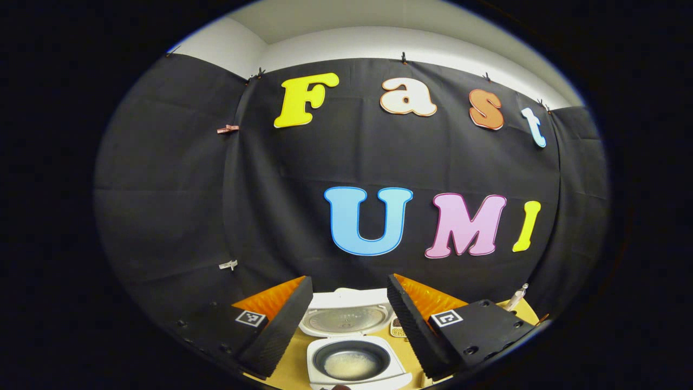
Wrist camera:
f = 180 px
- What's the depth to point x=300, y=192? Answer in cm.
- around 66.9 cm
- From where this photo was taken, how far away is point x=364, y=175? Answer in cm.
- around 62.8 cm
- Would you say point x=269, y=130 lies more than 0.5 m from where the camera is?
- yes
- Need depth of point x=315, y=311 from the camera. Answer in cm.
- around 27.2 cm
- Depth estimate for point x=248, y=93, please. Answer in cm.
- around 66.2 cm
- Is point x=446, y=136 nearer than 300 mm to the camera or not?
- no
